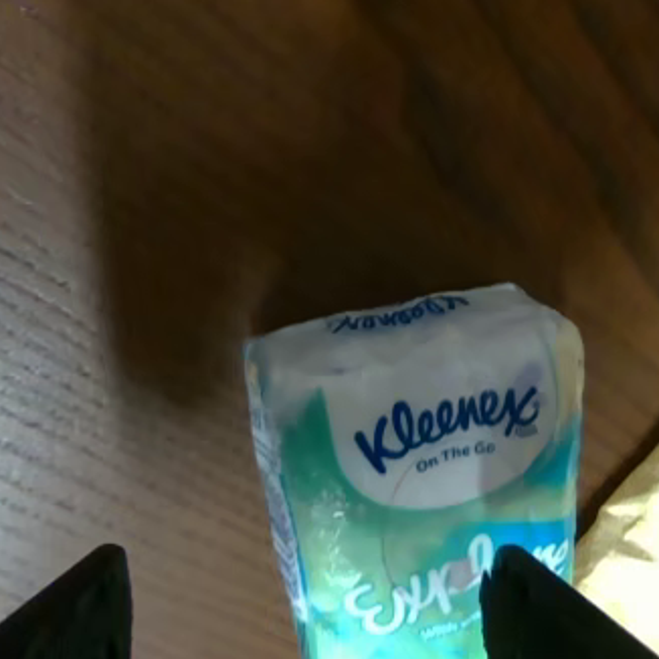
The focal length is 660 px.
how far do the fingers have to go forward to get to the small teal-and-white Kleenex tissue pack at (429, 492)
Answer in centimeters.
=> That'd be 0.9 centimeters.
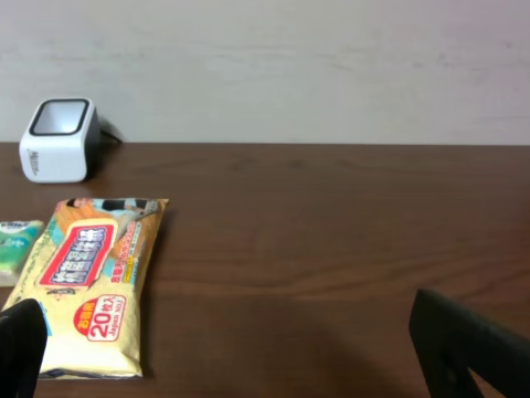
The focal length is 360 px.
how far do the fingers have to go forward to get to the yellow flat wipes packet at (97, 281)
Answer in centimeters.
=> That'd be 15.5 centimeters.
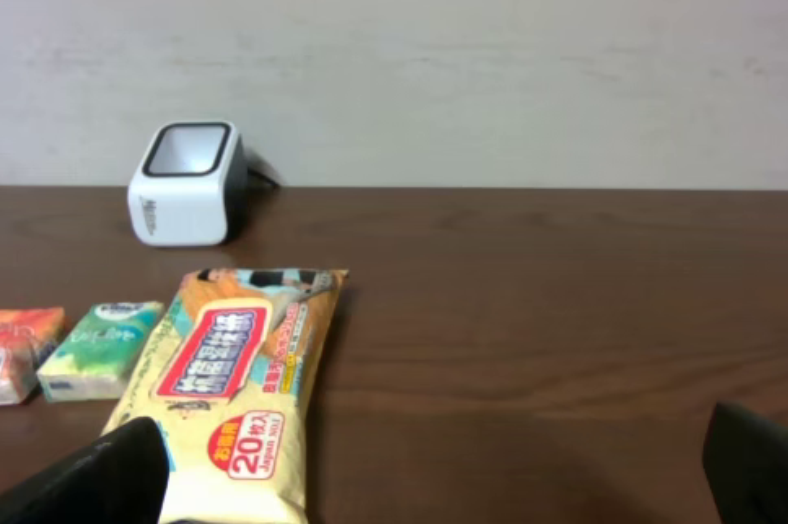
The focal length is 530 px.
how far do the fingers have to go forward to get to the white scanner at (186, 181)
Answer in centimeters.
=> That'd be 39.0 centimeters.
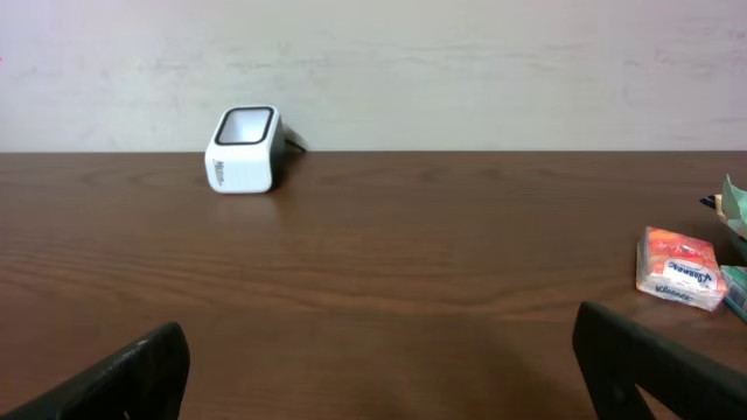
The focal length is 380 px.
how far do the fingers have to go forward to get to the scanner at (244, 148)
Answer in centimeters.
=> That'd be 40.5 centimeters.
